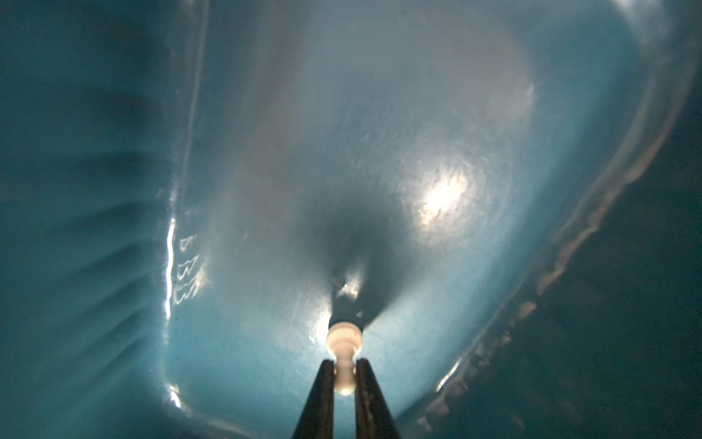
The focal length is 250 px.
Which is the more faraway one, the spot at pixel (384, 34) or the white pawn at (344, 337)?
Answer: The white pawn at (344, 337)
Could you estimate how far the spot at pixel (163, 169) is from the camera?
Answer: 3.2 inches
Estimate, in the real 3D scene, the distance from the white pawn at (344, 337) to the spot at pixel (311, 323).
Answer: 0.6 inches
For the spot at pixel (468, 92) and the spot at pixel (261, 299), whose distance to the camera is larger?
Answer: The spot at pixel (261, 299)
